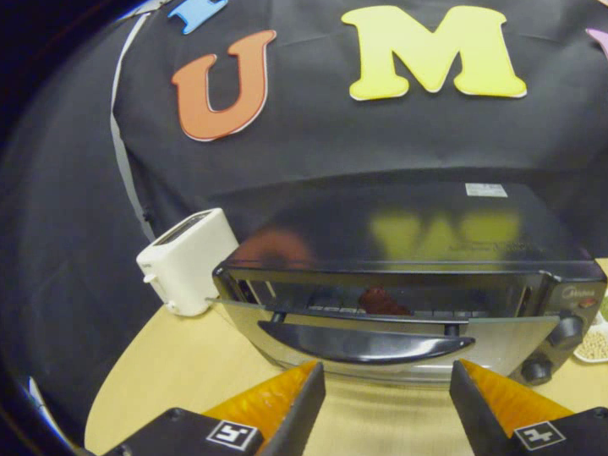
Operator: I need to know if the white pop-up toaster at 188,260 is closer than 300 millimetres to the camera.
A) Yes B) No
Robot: B
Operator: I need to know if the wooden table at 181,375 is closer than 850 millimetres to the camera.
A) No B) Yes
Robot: B
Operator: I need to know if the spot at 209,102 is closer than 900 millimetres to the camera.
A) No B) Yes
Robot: B
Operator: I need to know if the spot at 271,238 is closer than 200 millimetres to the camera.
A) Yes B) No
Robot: B
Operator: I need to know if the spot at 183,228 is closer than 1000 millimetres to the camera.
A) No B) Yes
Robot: B
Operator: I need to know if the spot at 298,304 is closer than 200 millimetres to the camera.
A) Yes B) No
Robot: B
